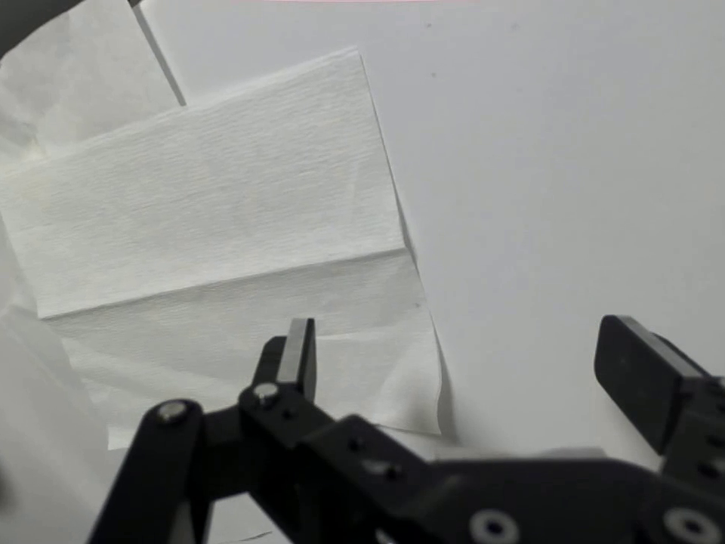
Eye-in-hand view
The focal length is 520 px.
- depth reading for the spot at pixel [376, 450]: 9 cm.
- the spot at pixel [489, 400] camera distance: 22 cm.
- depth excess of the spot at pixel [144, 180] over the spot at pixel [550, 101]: 6 cm.
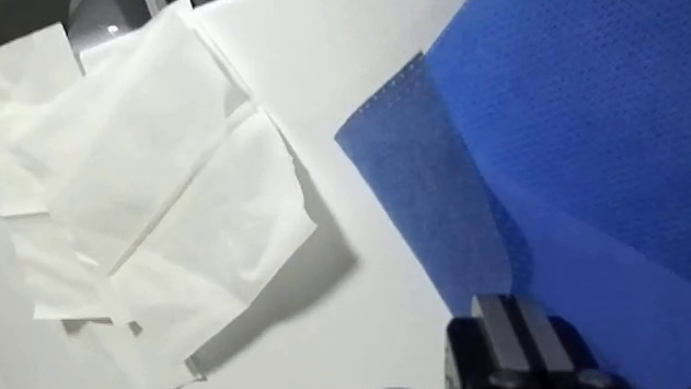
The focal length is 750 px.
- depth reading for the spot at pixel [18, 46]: 50 cm.
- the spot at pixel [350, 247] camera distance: 42 cm.
